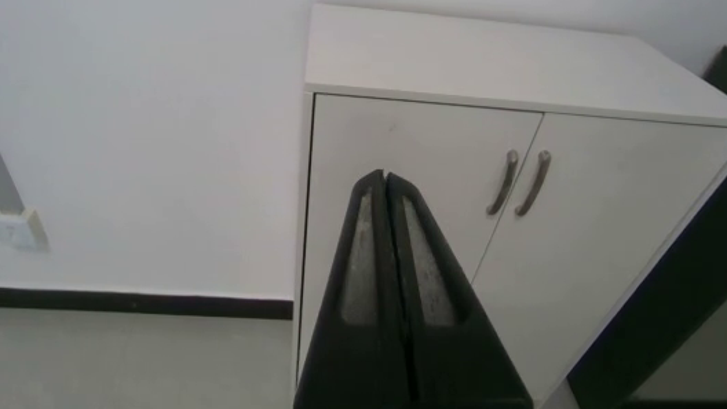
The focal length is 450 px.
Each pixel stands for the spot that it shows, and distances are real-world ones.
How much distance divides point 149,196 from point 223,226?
175 millimetres

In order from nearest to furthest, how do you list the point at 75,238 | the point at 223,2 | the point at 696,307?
the point at 223,2 → the point at 696,307 → the point at 75,238

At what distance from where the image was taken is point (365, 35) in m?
0.64

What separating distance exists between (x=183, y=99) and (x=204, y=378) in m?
0.69

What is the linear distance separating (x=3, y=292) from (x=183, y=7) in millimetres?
922

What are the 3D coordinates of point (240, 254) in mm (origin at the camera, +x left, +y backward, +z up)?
(308, -1101, -123)

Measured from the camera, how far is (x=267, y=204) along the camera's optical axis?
100.7 cm

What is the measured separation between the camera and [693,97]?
24.57 inches

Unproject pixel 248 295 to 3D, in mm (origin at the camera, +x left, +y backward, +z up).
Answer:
(314, -1202, -246)

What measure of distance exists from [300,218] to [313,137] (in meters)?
0.12

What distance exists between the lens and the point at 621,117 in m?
0.57

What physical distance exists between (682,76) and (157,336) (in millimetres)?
1247

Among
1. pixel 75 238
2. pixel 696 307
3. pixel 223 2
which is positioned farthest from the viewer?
pixel 75 238

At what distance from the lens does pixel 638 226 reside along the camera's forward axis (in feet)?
2.27

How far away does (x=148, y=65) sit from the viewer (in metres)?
0.79

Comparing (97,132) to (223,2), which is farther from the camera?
(97,132)

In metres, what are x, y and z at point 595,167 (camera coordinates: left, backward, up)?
(-0.309, -0.611, 0.050)

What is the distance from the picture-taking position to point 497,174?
60.4 cm

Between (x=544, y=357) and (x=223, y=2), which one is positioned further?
(x=544, y=357)

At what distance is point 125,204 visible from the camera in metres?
0.98

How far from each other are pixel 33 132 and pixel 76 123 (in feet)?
0.31

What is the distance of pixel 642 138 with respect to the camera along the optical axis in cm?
58.8

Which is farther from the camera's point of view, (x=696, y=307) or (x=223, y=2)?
(x=696, y=307)
